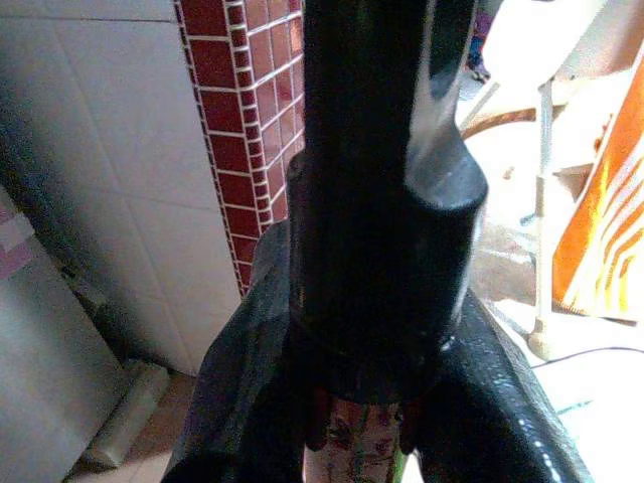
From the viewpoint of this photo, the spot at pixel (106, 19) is 429 millimeters away.
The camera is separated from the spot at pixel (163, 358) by 892 millimeters.
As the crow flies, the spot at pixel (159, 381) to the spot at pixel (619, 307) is 1061 millimeters.
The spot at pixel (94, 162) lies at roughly 572 millimeters from the camera.
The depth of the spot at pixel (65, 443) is 688 millimeters.
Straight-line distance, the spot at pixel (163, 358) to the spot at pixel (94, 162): 490 millimeters.
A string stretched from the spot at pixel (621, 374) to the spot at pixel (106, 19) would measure 1099 millimeters.
